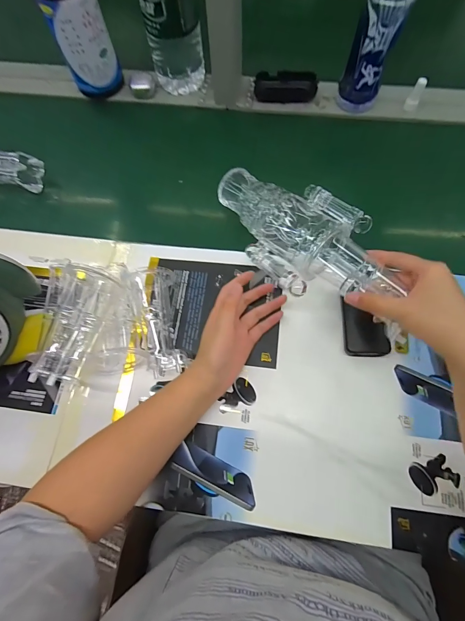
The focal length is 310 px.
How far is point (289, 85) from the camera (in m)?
0.557
